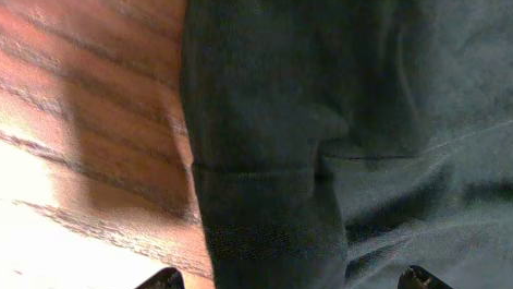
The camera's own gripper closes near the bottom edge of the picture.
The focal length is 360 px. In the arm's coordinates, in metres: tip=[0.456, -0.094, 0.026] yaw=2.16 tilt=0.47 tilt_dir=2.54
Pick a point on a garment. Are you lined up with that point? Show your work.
Garment: pixel (368, 70)
Spot straight below the gripper: (261, 248)
Offset right in the picture ≈ 0.043 m
Offset up in the picture ≈ 0.055 m
Picture right, in the arm's axes = (cos(yaw), sin(yaw)) = (cos(2.16), sin(2.16)) = (-0.556, 0.831)
Picture up, in the arm's axes = (-sin(yaw), cos(yaw)) = (-0.831, -0.556)
Move = offset right × picture right + offset up × picture up = 0.043 × (-0.556, 0.831) + 0.055 × (-0.831, -0.556) = (-0.070, 0.005) m
Goal = tip + move = (0.456, -0.094) + (-0.070, 0.005) = (0.386, -0.089) m
Length of the move = √((-0.070)² + 0.005²) = 0.070 m
Lined up (within 0.02 m)? 0.070 ≥ 0.02, so no
